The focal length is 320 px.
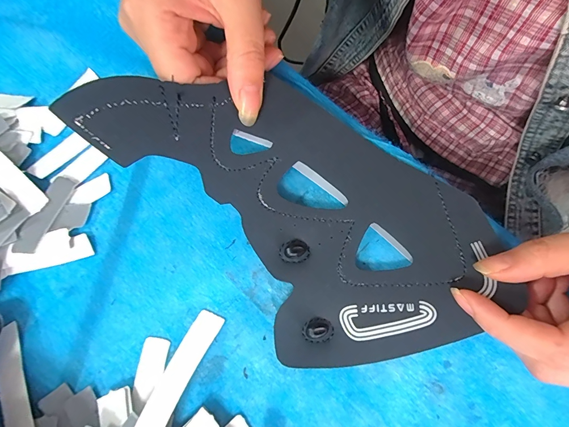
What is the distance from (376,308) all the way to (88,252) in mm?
158

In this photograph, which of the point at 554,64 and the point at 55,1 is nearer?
the point at 554,64

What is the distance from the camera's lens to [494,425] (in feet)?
0.49

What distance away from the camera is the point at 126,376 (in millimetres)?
170

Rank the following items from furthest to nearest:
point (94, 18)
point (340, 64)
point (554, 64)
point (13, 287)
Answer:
point (340, 64), point (94, 18), point (13, 287), point (554, 64)

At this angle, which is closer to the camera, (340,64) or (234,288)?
(234,288)

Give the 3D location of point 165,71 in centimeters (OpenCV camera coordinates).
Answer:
(-5.7, -7.0, 16.6)

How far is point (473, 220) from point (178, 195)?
0.17m

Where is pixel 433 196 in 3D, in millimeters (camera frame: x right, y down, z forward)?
(86, -10, 178)

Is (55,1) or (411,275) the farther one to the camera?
(55,1)

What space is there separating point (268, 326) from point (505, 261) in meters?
0.12

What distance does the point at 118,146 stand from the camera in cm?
16.0

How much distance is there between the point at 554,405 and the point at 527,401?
0.01 metres

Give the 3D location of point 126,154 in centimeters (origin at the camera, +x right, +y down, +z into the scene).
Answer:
(-7.4, -2.8, 16.1)

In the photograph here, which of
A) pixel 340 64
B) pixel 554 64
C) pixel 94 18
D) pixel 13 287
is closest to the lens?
pixel 554 64

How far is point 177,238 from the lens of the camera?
0.18 m

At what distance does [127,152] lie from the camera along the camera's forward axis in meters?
0.16

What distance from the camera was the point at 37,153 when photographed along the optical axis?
0.21 m

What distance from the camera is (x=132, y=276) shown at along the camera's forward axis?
0.18 m

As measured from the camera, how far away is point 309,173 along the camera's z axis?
0.611 feet

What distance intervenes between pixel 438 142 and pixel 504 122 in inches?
2.61

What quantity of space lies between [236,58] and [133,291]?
131mm

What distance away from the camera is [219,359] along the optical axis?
0.556 ft
